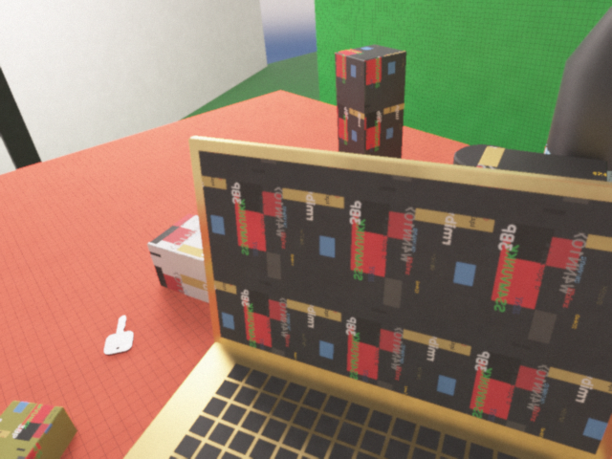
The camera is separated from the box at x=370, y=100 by 57 centimeters.
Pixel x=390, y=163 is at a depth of 29 centimeters.
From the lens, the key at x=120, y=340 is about 47 centimeters away.
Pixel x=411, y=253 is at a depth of 31 centimeters.
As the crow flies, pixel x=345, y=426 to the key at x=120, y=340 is 25 centimeters.
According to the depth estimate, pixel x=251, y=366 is 41 centimeters from the camera.
